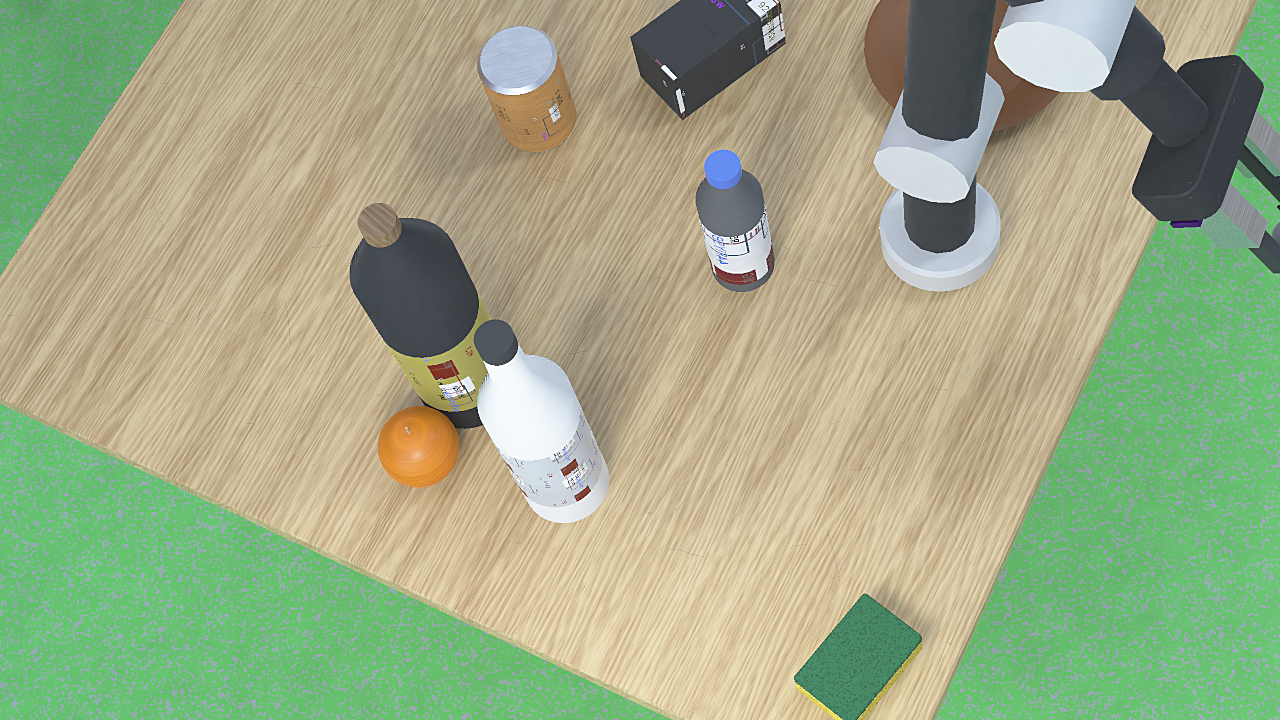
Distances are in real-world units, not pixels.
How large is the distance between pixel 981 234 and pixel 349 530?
0.611 meters

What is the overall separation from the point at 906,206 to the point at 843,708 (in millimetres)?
429

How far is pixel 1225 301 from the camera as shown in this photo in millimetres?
2448

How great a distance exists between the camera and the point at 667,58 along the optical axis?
1775 mm

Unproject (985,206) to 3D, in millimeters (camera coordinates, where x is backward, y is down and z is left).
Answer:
(-1705, -135, -304)

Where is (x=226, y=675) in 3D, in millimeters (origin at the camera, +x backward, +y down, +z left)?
(-2436, 396, 519)

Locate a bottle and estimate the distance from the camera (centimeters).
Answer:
(734, 224), 163.0 centimeters

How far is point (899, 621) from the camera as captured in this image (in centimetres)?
156.8

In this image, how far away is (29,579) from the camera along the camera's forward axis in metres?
2.529

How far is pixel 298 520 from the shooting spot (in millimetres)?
1715

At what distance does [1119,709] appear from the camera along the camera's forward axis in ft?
7.415

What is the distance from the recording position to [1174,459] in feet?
7.787

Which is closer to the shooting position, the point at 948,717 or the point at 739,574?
the point at 739,574

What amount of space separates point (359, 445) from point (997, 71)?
678mm

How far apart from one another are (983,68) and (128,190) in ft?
2.863

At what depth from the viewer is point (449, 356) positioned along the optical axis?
1.596m

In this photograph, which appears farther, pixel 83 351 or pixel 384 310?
pixel 83 351

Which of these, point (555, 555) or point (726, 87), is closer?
point (555, 555)

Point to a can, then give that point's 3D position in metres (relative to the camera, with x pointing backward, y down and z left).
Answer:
(527, 88), at (-1.737, -0.243, 0.101)
